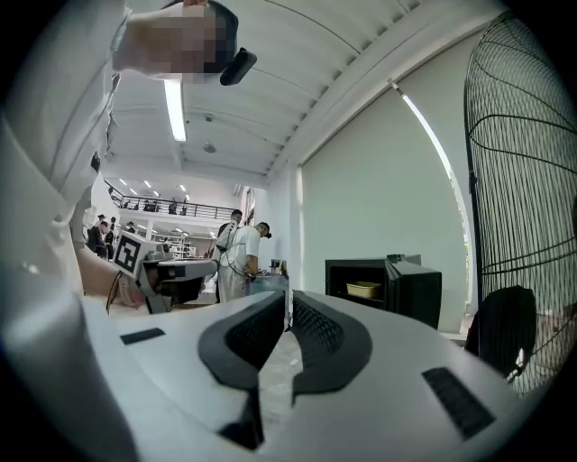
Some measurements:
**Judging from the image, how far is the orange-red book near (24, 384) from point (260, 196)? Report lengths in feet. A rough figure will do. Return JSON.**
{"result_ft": null}

